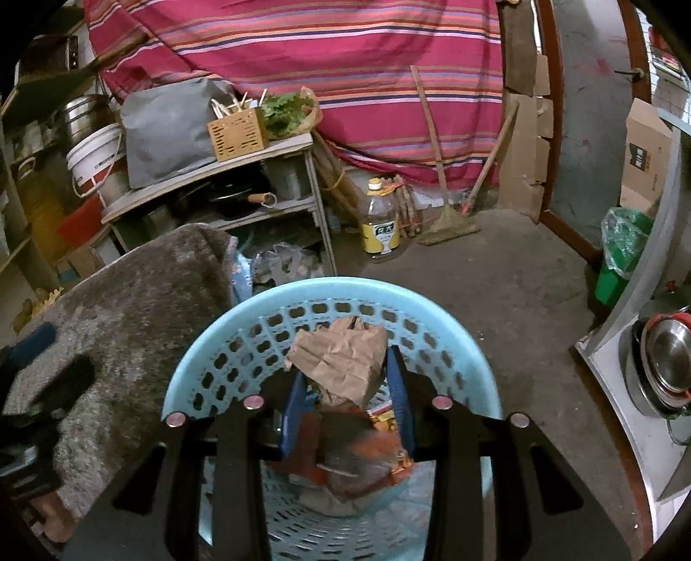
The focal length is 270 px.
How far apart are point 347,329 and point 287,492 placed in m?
0.286

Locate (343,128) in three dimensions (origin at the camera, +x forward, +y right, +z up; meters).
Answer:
(0.986, -0.013, 0.653)

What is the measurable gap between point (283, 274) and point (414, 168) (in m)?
0.763

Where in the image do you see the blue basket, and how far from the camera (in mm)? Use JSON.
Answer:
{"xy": [454, 328], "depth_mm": 192}

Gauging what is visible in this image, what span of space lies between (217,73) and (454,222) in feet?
4.039

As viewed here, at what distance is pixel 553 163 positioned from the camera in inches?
36.82

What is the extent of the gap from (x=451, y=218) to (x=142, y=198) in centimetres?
125.1

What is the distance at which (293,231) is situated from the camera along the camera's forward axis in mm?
1020

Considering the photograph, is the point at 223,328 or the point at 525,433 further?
the point at 223,328

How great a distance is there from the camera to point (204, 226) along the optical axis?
18.23 inches

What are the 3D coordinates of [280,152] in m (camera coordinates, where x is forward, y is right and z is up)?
(0.634, -0.176, 0.349)

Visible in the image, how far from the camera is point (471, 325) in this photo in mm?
803

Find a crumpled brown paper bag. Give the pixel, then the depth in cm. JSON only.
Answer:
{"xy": [341, 363], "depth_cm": 10.9}

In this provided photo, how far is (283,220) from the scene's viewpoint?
101.3 cm

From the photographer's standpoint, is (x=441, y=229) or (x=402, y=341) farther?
(x=441, y=229)

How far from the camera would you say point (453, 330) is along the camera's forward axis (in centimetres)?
19.1

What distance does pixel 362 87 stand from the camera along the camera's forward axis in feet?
2.883

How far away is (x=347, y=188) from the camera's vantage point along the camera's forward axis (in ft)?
3.394

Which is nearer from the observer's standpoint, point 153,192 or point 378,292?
point 378,292
